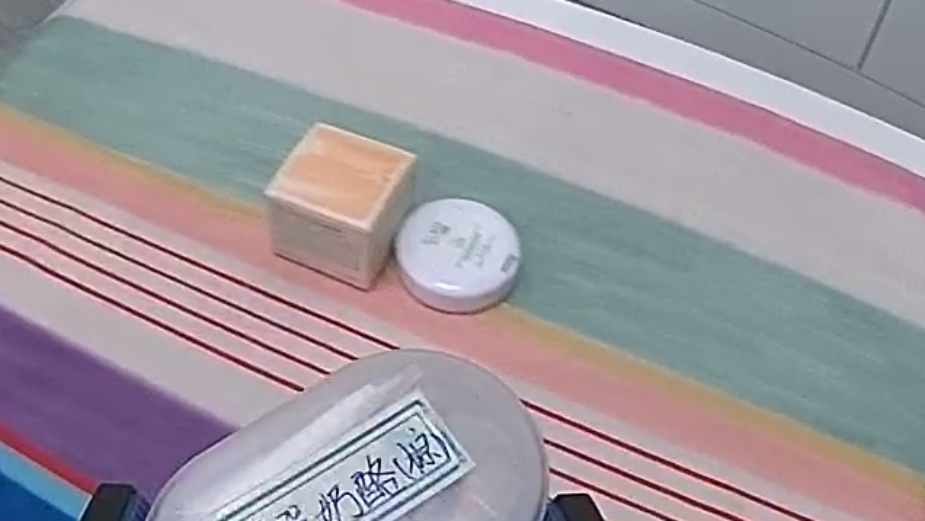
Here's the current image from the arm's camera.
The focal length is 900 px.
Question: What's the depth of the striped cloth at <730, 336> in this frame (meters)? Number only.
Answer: 0.392

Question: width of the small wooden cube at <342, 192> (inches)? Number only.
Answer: 2.3

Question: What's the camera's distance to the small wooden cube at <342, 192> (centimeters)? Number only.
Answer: 38.6

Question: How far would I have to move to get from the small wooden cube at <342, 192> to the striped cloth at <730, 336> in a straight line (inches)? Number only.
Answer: 7.6

